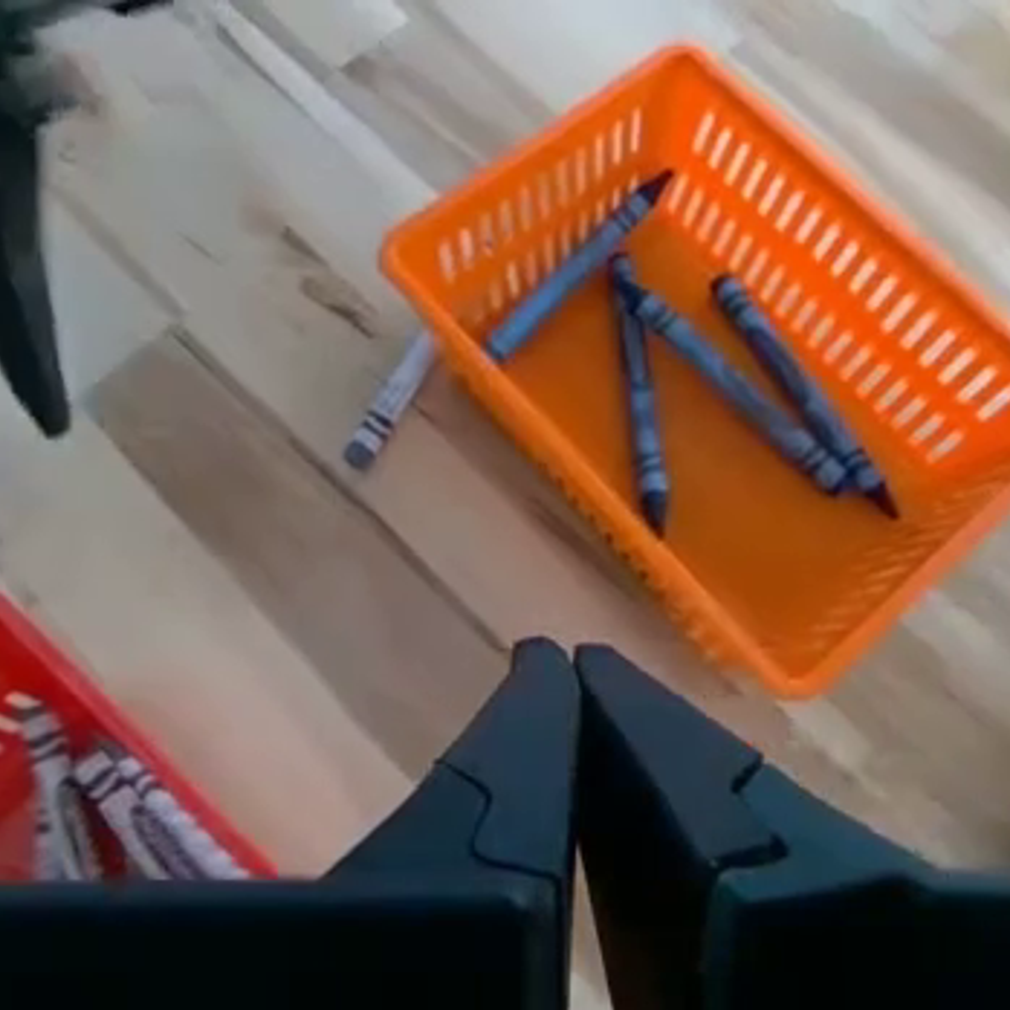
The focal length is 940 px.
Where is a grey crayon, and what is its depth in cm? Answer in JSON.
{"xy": [742, 308], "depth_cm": 28.9}
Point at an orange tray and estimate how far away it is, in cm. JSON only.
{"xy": [785, 574], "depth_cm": 27.1}
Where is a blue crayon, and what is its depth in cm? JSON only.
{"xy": [594, 250], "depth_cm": 28.6}
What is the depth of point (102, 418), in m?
0.29
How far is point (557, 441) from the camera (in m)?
0.23
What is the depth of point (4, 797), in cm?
24.8
